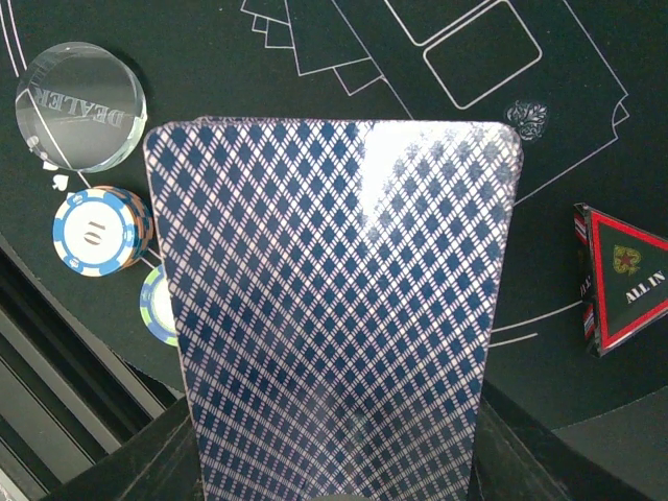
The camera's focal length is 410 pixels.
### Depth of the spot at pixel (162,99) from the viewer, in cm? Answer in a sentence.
Looking through the camera, the spot at pixel (162,99) is about 19.8 cm away.

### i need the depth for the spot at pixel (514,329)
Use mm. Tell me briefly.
The spot at pixel (514,329) sits 190 mm from the camera.

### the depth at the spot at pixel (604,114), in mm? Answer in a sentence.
The spot at pixel (604,114) has a depth from the camera of 184 mm.

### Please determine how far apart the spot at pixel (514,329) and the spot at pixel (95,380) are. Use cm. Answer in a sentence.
A straight line from the spot at pixel (514,329) to the spot at pixel (95,380) would be 21.4 cm long.

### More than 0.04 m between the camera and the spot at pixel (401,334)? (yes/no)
Yes.

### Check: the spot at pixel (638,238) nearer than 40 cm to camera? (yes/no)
Yes.

